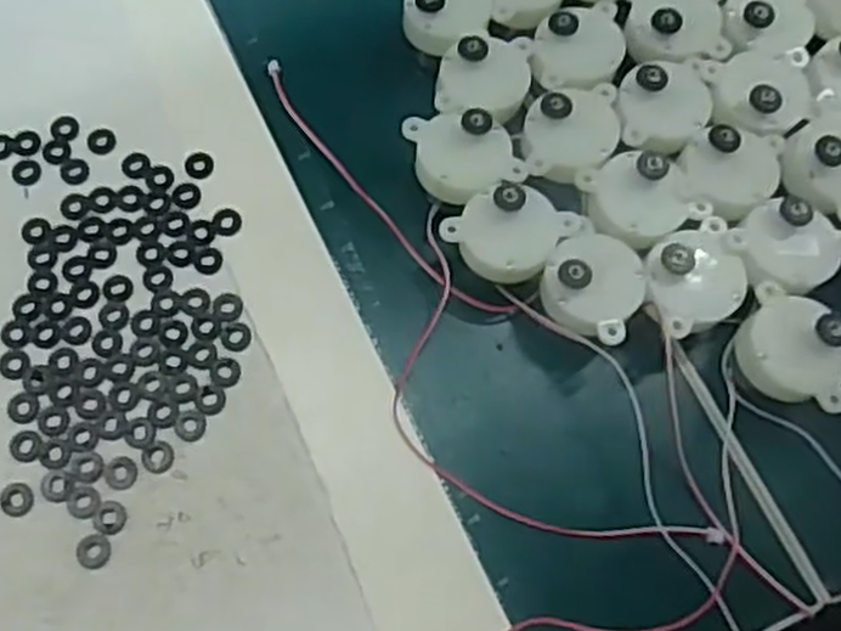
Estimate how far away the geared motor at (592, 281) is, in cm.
30.5
